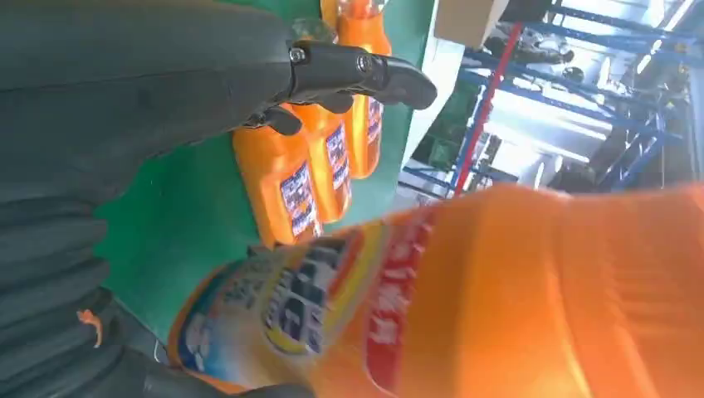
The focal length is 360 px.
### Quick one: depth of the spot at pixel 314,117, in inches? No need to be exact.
15 in.

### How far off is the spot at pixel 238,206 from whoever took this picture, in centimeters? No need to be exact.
Maybe 41 cm.

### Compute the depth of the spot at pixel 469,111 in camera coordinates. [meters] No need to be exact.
The spot at pixel 469,111 sits about 2.49 m away.

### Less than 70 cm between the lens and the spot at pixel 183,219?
Yes.

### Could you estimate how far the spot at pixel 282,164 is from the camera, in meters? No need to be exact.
About 0.35 m.

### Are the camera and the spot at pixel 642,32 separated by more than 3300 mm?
No.

